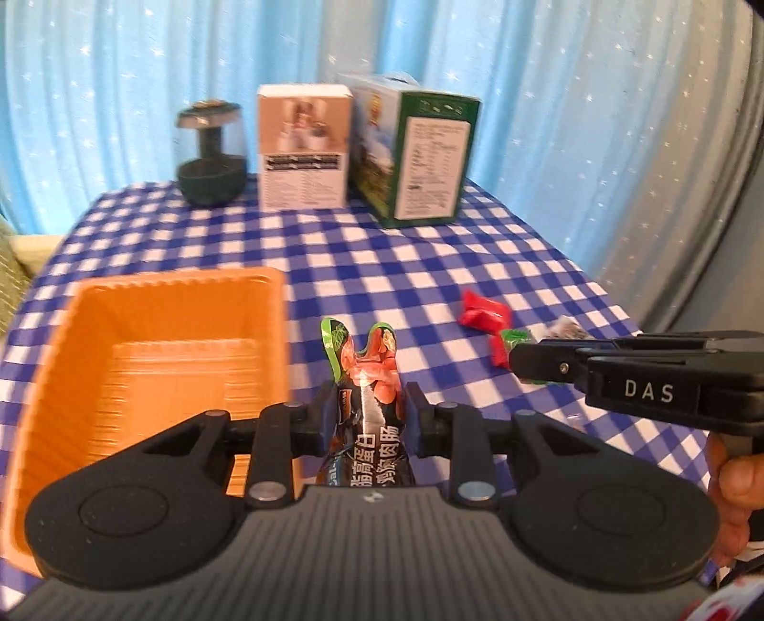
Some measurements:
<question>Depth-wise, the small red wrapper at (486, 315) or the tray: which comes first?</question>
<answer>The tray</answer>
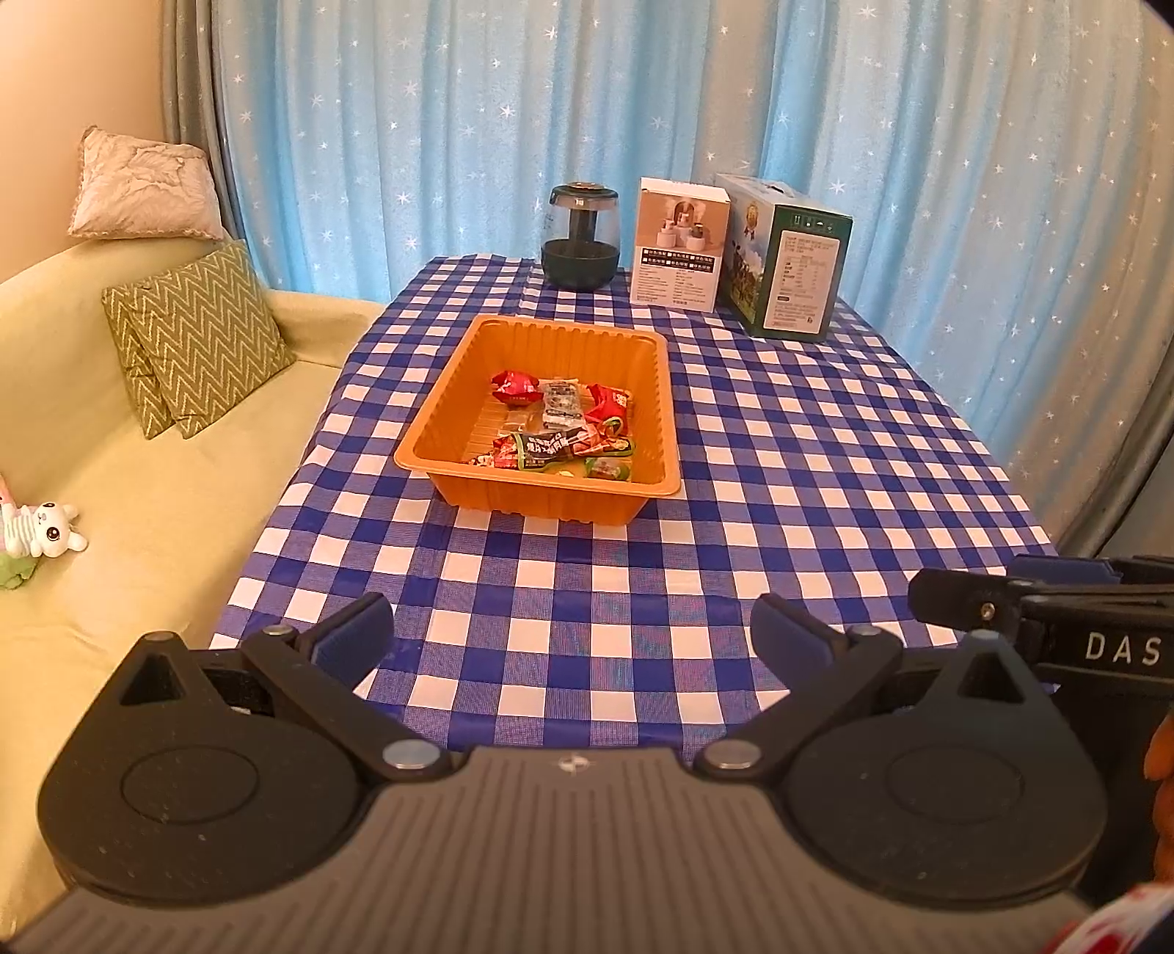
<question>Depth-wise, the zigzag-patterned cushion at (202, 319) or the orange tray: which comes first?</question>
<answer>The orange tray</answer>
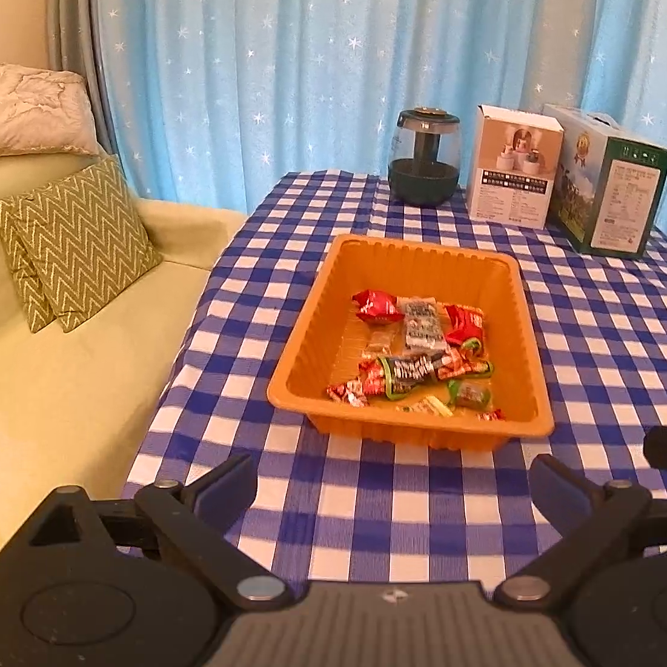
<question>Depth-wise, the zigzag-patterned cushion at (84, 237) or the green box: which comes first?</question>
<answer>The green box</answer>
